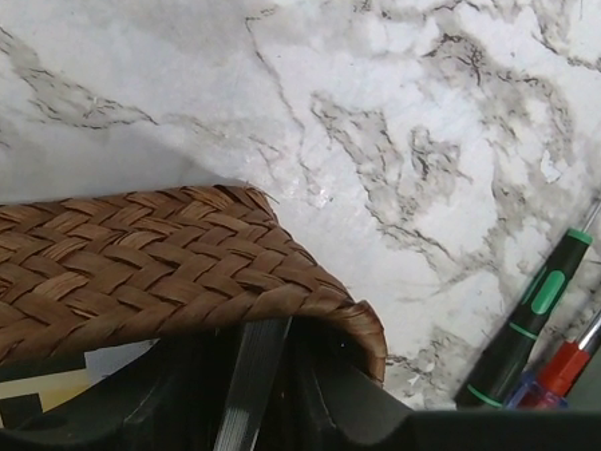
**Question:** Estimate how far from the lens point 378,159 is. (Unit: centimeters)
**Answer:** 19.1 cm

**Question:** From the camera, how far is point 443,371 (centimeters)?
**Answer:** 24.3 cm

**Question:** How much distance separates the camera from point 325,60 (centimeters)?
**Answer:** 17.1 cm

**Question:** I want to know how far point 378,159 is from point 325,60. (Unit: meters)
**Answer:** 0.040 m

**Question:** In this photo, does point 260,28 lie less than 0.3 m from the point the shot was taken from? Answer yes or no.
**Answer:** yes

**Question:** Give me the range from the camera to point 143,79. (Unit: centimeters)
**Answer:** 15.1 cm

